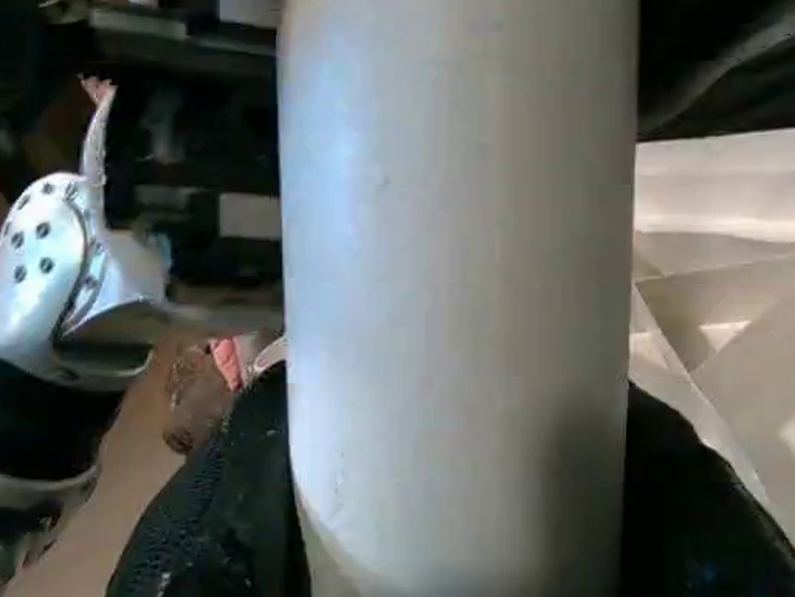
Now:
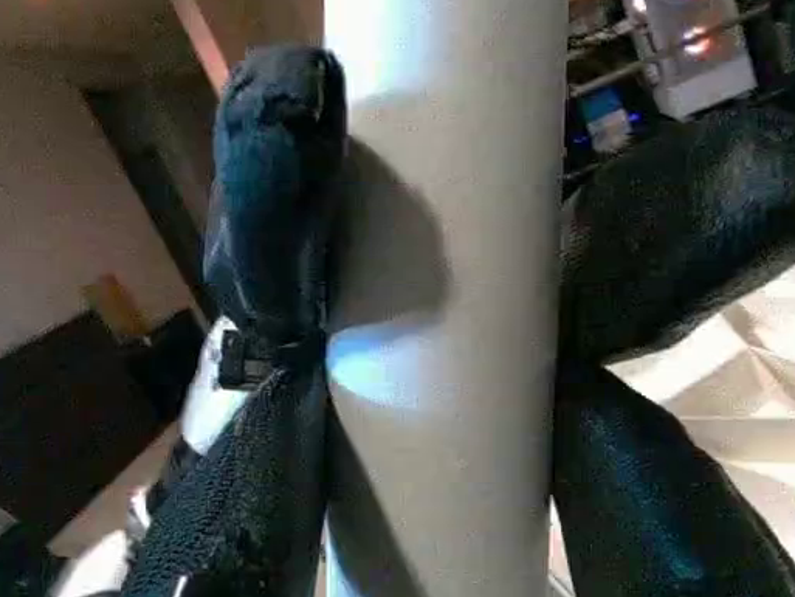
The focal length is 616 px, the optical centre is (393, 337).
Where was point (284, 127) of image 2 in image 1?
moved
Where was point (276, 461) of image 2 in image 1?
on the gripper
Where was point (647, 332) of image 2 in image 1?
on the gripper
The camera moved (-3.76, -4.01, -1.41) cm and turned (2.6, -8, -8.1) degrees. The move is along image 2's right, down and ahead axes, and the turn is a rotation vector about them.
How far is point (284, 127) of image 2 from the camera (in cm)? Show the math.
Same point in image 1: it moved, so can't triangulate
Depth: about 6.7 cm
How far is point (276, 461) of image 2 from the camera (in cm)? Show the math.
Same point in image 1: it moves with the camera, so can't triangulate
Depth: about 7.8 cm
